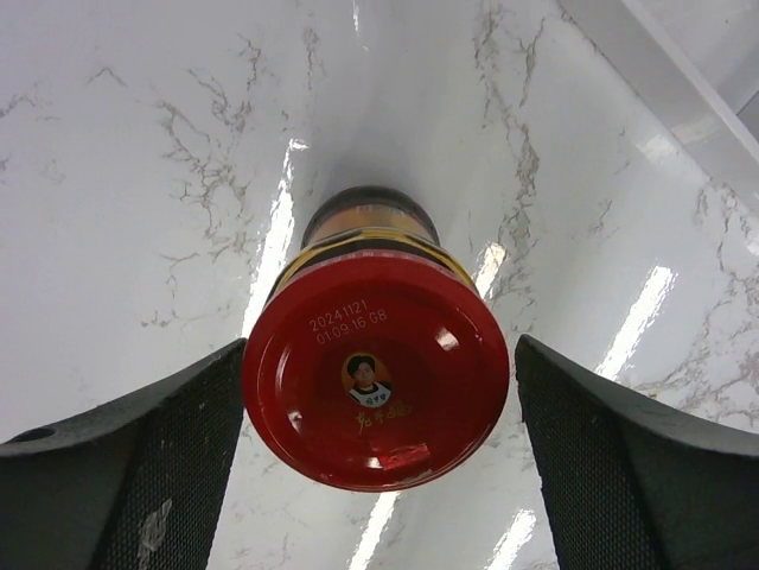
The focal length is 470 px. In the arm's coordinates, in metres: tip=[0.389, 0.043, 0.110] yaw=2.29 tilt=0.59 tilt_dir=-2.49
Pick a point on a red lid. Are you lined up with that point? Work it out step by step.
Red lid: pixel (375, 367)
Where the gripper would land: (381, 344)
Gap right in the image ~ -0.002 m
Gap up in the image ~ 0.011 m (as if seen from straight overhead; perspective puts the point's pixel below the landing spot)
Image right, in the arm's axes = (cos(yaw), sin(yaw)) = (cos(2.29), sin(2.29)) = (-0.659, 0.752)
Image up, in the arm's axes = (-sin(yaw), cos(yaw)) = (-0.752, -0.659)
Move = gap right * image right + gap up * image up = -0.002 * (-0.659, 0.752) + 0.011 * (-0.752, -0.659) = (-0.007, -0.009) m
Target = tip + move = (0.389, 0.043) + (-0.007, -0.009) = (0.382, 0.034) m
Distance to move = sqrt((-0.007)**2 + (-0.009)**2) = 0.011 m
Lined up (within 0.02 m)? 0.011 < 0.02, so yes
